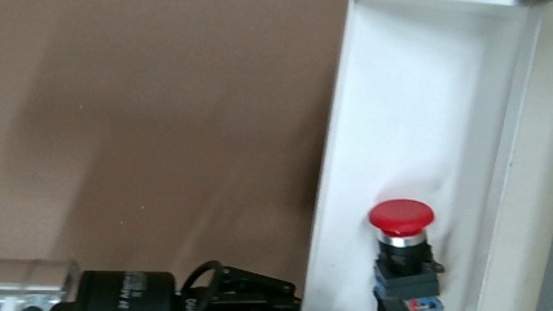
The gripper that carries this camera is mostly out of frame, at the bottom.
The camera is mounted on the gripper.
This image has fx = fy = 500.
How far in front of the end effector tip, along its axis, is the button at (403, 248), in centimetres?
13
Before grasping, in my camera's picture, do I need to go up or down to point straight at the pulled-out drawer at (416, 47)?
up
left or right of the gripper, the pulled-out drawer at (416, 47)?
right
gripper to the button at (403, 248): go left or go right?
right
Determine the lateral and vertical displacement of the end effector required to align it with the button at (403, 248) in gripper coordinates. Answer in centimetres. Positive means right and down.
[9, 3]
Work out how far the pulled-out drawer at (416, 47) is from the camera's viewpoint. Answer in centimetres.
28
